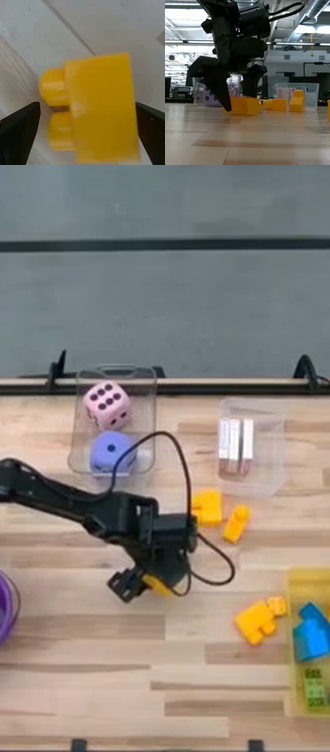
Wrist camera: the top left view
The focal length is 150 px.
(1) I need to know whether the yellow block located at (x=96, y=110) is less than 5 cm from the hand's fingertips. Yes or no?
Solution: yes
